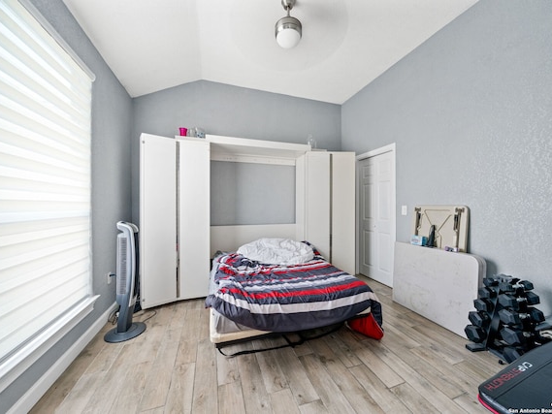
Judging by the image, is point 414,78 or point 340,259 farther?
point 340,259

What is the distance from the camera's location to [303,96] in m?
3.91

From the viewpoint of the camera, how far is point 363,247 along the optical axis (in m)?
3.81

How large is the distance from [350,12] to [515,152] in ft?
6.36

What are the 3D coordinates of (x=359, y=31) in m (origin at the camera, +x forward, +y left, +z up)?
(2.45, -0.91, 1.90)

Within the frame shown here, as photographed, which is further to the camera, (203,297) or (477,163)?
(203,297)

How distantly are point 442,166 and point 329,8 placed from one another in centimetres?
196

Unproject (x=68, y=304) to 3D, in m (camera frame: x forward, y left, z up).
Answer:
(1.77, 1.57, -0.74)

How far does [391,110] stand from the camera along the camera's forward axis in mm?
3092

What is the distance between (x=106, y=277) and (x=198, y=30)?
9.00 ft

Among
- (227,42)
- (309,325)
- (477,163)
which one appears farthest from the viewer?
(227,42)

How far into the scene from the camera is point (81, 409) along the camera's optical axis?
4.46 feet

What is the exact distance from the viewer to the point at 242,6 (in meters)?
2.15

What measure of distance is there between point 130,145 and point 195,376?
9.58 ft

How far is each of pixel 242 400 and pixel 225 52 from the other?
3457 millimetres

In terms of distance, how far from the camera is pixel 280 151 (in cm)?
340

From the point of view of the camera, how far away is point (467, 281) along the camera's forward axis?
2.00 metres

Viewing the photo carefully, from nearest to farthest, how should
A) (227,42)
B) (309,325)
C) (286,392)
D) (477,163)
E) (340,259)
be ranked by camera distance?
(286,392), (309,325), (477,163), (227,42), (340,259)

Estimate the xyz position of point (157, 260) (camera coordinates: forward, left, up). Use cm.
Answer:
(270, 137, -62)

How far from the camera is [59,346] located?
1636 mm

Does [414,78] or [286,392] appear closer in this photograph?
[286,392]

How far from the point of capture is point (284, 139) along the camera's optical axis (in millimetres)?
3886

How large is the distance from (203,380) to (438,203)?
2762mm
